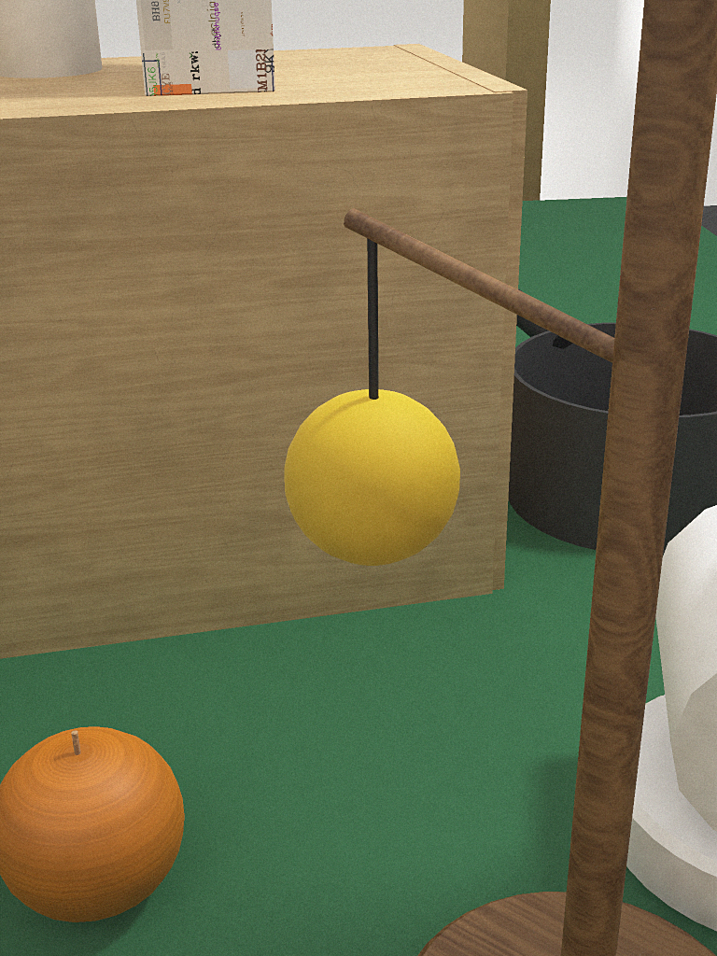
1. Relative to the ball near (372, 477), how far back does the surface at (69, 606) sit?
28.8 cm.
2. Estimate how far the surface at (392, 596) lies from the surface at (398, 358) in the physical scene.
14.6 cm.
3. For this photo, is the surface at (641, 950) or the surface at (420, 294) closer to the camera?
The surface at (641, 950).
4. Work out which of the surface at (398, 358) and the surface at (583, 499) is closer to the camera.
The surface at (398, 358).
5. how far away is the surface at (392, 596) from the camera in this shot
68.1 cm.
6. How far does the camera sit from the surface at (234, 432)?
61.5 cm.
7. How much distance lies between the ball near (372, 477) and the surface at (583, 499), point to point?
40.1 cm.
